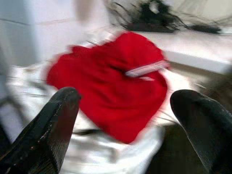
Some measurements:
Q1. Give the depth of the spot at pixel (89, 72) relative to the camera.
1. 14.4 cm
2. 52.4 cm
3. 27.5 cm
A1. 3

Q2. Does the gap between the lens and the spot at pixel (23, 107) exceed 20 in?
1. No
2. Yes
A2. 1

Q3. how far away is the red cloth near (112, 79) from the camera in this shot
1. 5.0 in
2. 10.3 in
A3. 2

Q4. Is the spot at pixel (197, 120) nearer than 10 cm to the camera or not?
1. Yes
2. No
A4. 1

